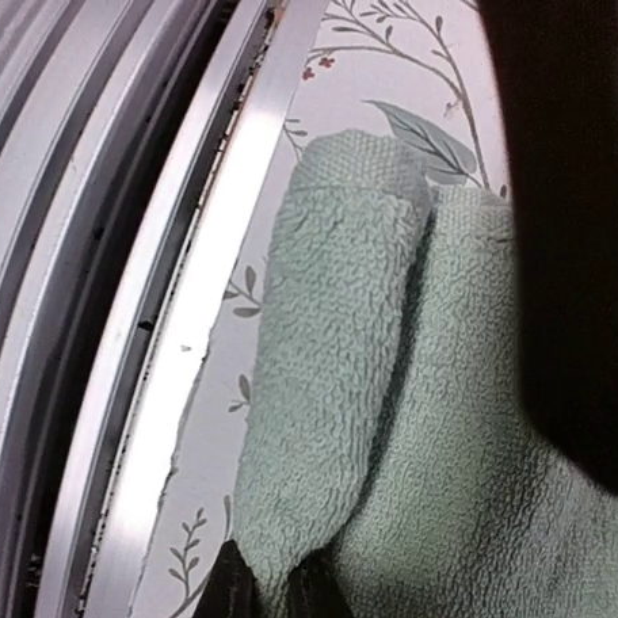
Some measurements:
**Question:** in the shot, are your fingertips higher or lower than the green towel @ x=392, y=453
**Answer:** Lower

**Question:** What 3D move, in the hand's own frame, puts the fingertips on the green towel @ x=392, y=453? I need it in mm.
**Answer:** Right 25 mm, up 24 mm and forward 8 mm

